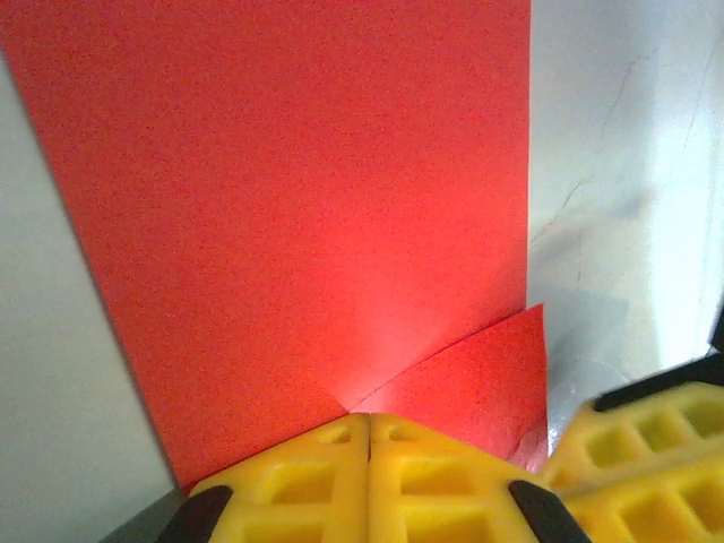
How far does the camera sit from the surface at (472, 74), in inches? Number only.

3.8

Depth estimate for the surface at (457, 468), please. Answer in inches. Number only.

2.8

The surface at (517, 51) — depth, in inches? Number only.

4.2

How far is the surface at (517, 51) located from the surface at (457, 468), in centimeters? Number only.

9.4

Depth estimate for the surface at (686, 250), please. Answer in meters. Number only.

0.284

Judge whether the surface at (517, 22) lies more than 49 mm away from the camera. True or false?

True.

